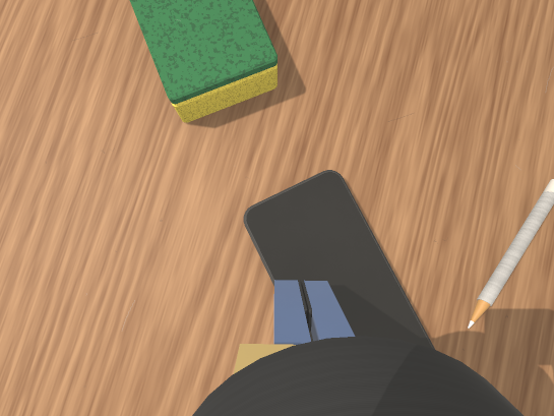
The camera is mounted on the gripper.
### Can you tell me the distance from the gripper's fingers to the sponge at (207, 52)? Roughly is fine.
15 cm

### Which way should you move, and how far in each direction, so you point directly at the pen at (517, 248)? Roughly is fine.
right 14 cm, up 2 cm

### Compute the depth of the pen at (517, 248) in camera coordinates. Roughly is fine.
18 cm

### What planar move lines the claw up with the point at (373, 213), no forward motion? Roughly is fine.
right 5 cm, up 4 cm

